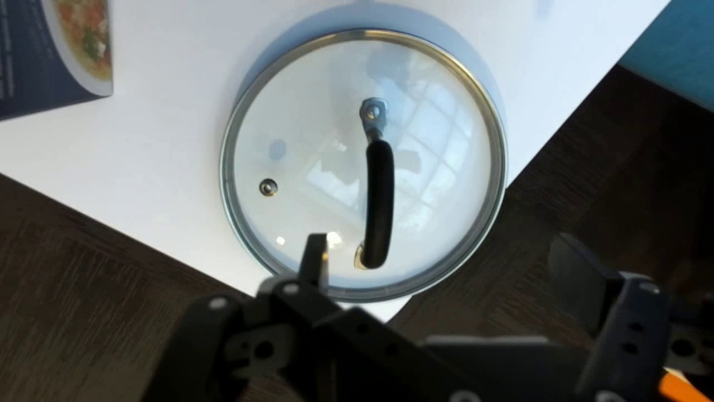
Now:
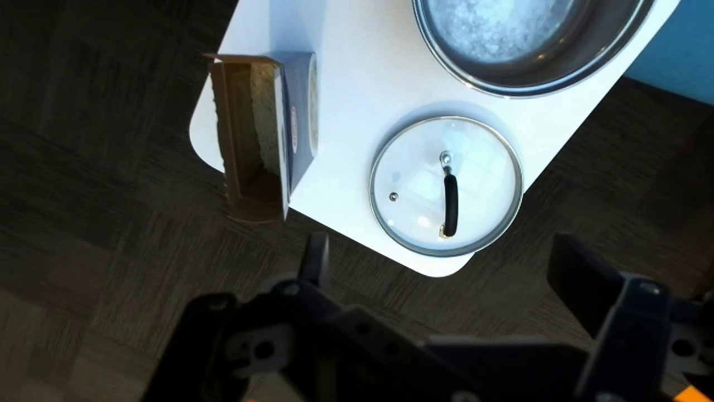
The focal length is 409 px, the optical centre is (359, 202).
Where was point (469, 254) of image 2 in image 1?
[403, 299]
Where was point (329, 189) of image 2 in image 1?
[141, 167]
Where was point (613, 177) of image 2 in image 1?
[553, 194]
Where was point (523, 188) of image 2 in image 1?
[504, 183]
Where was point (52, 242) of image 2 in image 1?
out of view
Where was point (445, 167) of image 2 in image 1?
[370, 130]
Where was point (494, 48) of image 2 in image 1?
out of view
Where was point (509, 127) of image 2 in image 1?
[488, 68]
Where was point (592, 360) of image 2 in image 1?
on the gripper
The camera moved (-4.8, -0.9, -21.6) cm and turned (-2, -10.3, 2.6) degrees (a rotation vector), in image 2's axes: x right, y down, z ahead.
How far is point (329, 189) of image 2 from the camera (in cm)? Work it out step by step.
Match in image 1: (141, 167)
Lens distortion: small
Without the rotation = (141, 167) rotated by (2, 10.3, -2.6) degrees = (226, 163)
Parallax in x = 226 - 329 = -103 px
Pixels from centre = 226 - 359 = -133 px
Depth = (focal length * move right - pixels from centre * move ahead) / parallax = (409 * (-4.8) - (-133) * (-21.6)) / (-103) = (-1963.2 - 2872.8) / (-103) = -4836 / (-103) = 47.0 cm
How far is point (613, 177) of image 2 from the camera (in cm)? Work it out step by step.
Match in image 1: (553, 194)
Lens distortion: small
Without the rotation = (553, 194) rotated by (2, 10.3, -2.6) degrees = (652, 166)
Parallax in x = 652 - 613 = 39 px
Pixels from centre = 652 - 359 = 293 px
Depth = (focal length * move right - pixels from centre * move ahead) / parallax = (409 * (-4.8) - 293 * (-21.6)) / 39 = (-1963.2 - (-6328.8)) / 39 = 4365.6 / 39 = 111.9 cm
